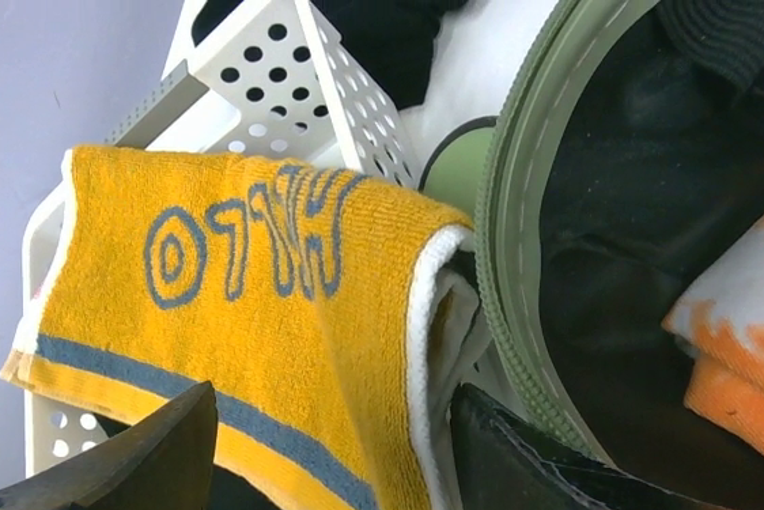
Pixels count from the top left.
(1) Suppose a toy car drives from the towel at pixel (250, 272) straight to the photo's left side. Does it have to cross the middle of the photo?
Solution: No
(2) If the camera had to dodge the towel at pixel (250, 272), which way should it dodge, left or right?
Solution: Right
